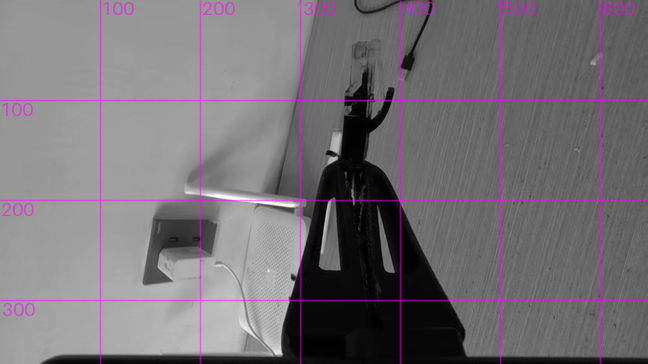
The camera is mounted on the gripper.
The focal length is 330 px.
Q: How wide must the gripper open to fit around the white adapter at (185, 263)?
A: around 4.3 centimeters
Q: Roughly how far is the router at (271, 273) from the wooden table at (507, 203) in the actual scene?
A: around 32.2 centimeters
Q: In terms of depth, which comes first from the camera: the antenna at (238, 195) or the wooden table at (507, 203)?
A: the wooden table
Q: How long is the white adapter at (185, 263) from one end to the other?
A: around 7.0 centimeters
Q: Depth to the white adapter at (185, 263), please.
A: around 40.2 centimeters
